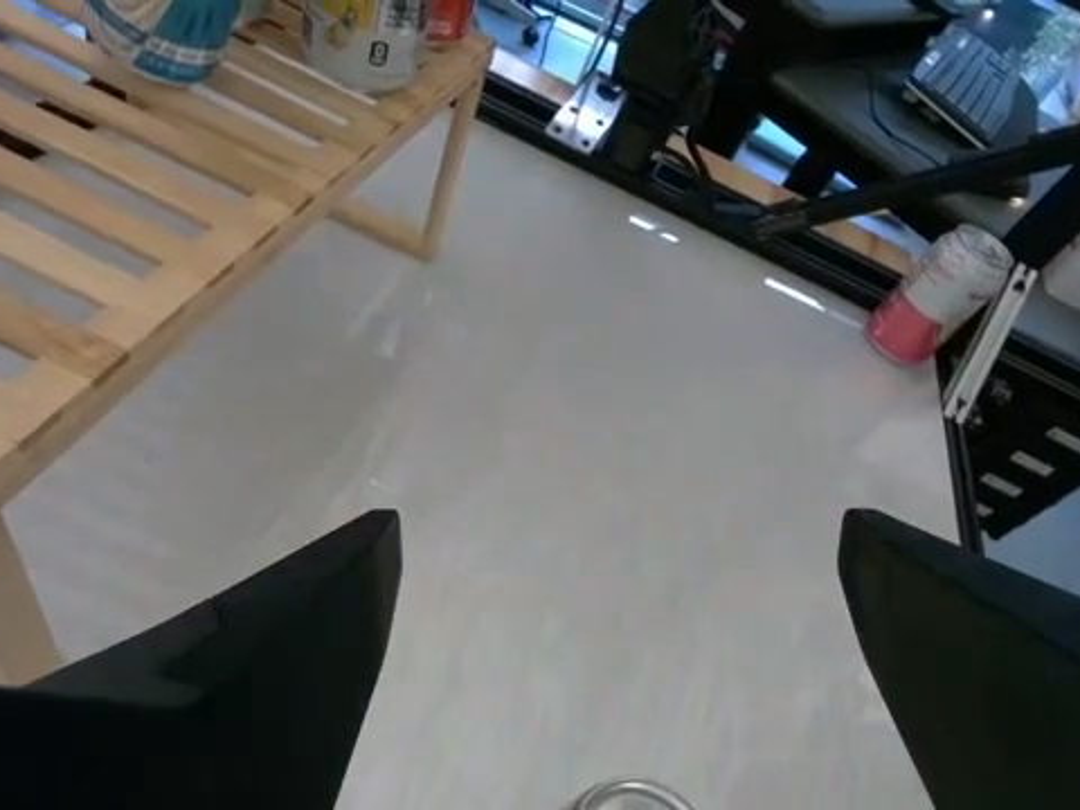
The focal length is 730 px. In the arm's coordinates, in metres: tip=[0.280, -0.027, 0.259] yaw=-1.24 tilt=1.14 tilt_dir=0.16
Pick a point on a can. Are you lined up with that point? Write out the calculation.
Can: pixel (363, 32)
Where the gripper would land if lowered straight down: below the picture
Offset right in the picture ≈ -0.079 m
Offset up in the picture ≈ 0.287 m
Picture right, in the arm's axes = (cos(yaw), sin(yaw)) = (cos(-1.24), sin(-1.24)) = (0.325, -0.946)
Picture up, in the arm's axes = (-sin(yaw), cos(yaw)) = (0.946, 0.325)
Move = offset right · picture right + offset up · picture up = -0.079 · (0.325, -0.946) + 0.287 · (0.946, 0.325) = (0.246, 0.168) m
New position = tip + move = (0.280, -0.027) + (0.246, 0.168) = (0.526, 0.141) m
Distance to move = √(0.246² + 0.168²) = 0.298 m
Lined up (within 0.02 m)? 0.298 ≥ 0.02, so no
